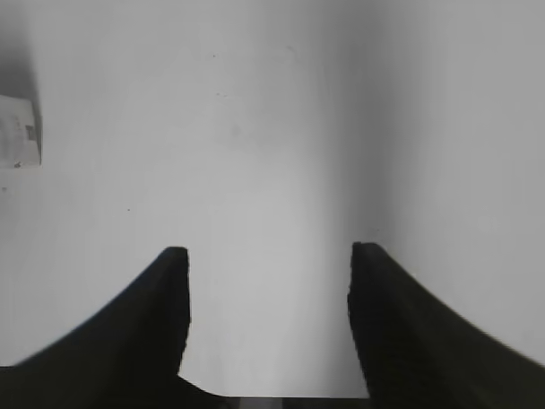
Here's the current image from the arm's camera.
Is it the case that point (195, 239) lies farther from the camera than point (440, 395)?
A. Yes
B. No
A. Yes
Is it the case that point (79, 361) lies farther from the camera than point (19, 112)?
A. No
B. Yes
A. No
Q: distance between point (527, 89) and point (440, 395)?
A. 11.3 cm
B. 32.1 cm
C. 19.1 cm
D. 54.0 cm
B. 32.1 cm
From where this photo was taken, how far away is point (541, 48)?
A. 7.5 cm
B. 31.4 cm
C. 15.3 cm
B. 31.4 cm
